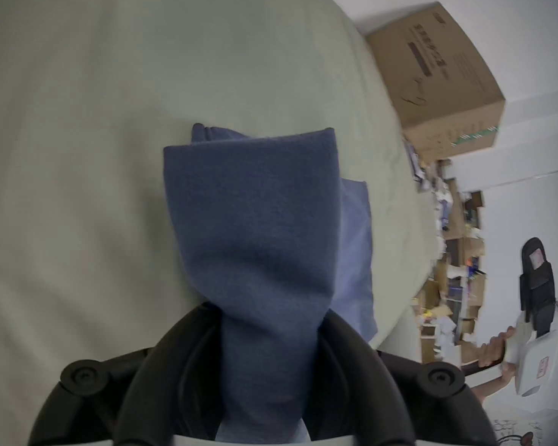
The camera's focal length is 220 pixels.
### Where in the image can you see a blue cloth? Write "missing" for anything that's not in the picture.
(x=253, y=225)

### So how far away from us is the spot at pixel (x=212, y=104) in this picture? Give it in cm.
~14.5 cm

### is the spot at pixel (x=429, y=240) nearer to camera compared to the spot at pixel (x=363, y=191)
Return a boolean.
false

